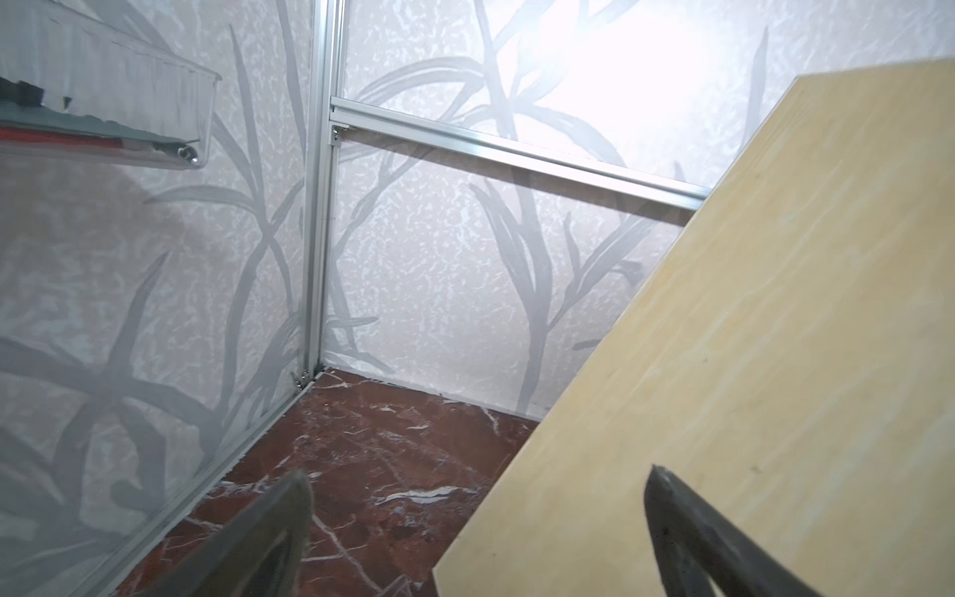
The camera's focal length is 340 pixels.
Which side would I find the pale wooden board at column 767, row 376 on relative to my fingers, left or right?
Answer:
That's right.
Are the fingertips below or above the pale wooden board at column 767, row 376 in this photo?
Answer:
In the photo, the fingertips are below the pale wooden board at column 767, row 376.
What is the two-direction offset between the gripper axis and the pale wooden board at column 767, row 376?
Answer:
You'd move 15.3 centimetres right and 2.6 centimetres down.
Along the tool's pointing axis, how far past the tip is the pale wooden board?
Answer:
That'd be 7.6 centimetres.
